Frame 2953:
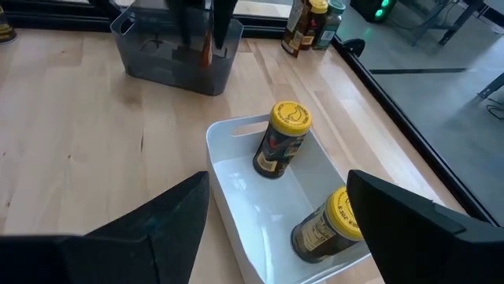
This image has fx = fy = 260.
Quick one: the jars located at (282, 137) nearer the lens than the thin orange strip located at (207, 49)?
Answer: yes
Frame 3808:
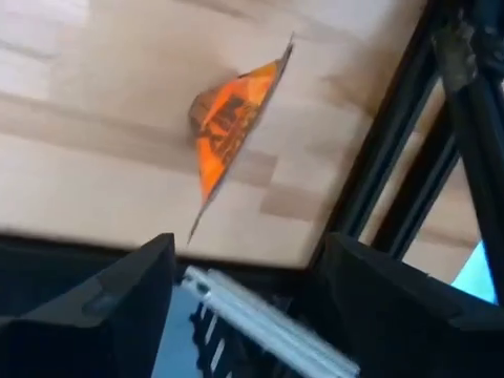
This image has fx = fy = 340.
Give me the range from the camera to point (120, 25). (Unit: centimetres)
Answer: 19.1 centimeters
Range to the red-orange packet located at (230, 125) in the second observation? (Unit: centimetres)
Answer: 17.8 centimeters
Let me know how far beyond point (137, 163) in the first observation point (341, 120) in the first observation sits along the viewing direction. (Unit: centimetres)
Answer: 14.8 centimeters
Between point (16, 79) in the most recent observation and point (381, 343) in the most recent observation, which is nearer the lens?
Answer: point (381, 343) in the most recent observation
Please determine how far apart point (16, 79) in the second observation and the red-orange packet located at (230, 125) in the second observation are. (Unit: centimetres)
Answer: 12.9 centimeters
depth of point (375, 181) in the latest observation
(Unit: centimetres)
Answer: 27.2 centimeters
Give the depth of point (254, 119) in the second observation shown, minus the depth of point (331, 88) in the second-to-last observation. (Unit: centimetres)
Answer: -39.2 centimeters
